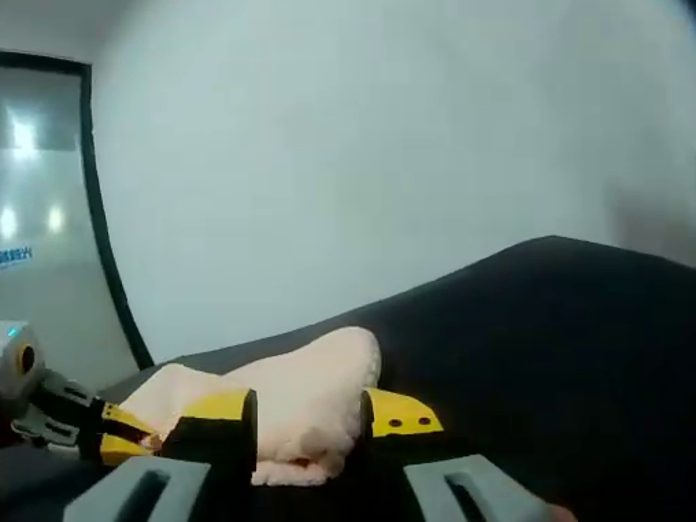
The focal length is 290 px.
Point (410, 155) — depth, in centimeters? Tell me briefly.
50.6 centimetres from the camera.
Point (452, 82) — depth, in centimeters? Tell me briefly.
It's about 44.5 centimetres away.
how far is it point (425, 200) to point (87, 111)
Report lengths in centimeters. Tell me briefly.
It comes to 152.2 centimetres.
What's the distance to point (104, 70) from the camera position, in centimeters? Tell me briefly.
Roughly 75.8 centimetres from the viewpoint.
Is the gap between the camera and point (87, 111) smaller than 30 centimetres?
no
